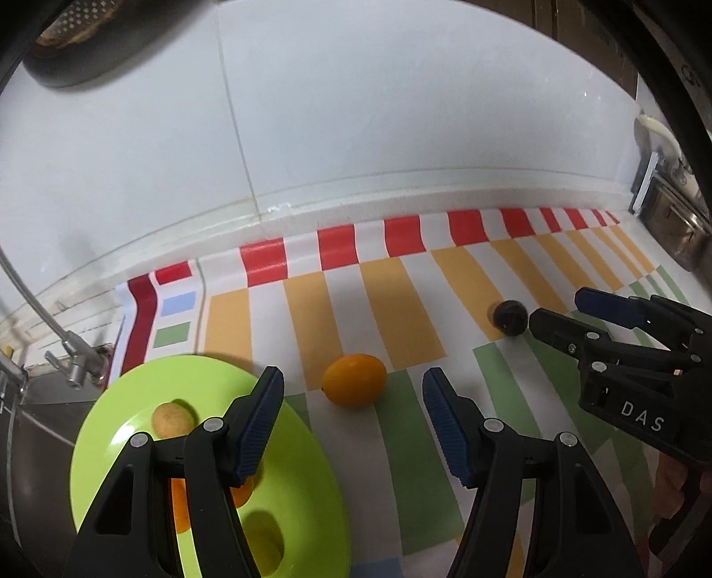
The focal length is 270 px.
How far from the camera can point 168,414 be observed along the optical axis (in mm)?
130

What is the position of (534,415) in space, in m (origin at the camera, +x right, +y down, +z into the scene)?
(0.121, 0.075, 0.142)

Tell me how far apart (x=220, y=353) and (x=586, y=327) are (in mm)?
238

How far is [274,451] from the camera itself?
0.425ft

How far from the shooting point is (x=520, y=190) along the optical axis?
0.265 metres

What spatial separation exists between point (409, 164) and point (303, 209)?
4.33 inches

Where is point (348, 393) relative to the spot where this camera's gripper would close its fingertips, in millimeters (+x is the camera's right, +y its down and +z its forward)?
(-2, 16, 16)

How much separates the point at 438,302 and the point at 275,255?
148 mm

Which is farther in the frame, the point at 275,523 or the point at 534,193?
the point at 534,193

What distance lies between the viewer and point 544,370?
16.2cm

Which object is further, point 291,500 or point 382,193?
point 382,193

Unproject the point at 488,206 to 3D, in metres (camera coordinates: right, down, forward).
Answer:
(0.154, -0.108, 0.271)

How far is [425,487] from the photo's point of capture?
0.123 meters

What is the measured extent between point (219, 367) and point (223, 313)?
7.1 centimetres

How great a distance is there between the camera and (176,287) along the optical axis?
231 millimetres

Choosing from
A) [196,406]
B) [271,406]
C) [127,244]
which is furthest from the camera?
[127,244]

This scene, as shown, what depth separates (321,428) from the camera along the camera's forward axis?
152 mm

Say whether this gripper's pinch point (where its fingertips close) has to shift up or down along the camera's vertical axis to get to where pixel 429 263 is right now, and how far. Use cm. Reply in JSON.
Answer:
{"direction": "up", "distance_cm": 7.0}

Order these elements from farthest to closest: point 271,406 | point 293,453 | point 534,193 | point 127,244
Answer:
point 534,193 → point 127,244 → point 293,453 → point 271,406

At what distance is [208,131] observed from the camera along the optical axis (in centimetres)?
16.5

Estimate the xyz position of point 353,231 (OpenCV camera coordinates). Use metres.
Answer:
(0.001, -0.066, 0.250)

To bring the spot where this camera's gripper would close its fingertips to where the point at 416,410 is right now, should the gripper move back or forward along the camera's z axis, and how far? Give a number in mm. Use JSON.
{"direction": "forward", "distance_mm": 25}

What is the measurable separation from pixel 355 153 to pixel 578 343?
0.724 feet

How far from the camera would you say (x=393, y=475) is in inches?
5.13

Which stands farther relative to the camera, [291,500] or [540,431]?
[540,431]

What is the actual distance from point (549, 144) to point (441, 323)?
0.935 ft

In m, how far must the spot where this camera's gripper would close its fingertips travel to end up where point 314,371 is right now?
0.055
